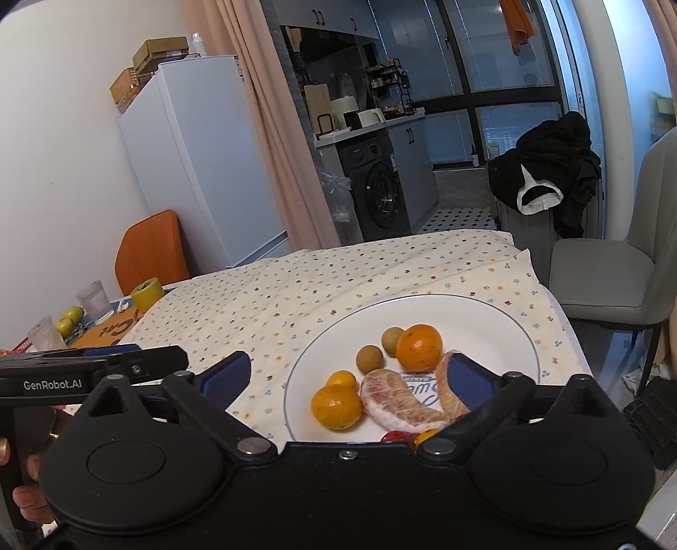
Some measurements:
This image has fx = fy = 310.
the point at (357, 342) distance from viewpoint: 31.4 cm.
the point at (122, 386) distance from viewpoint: 6.9 cm.
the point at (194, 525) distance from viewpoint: 3.3 cm.
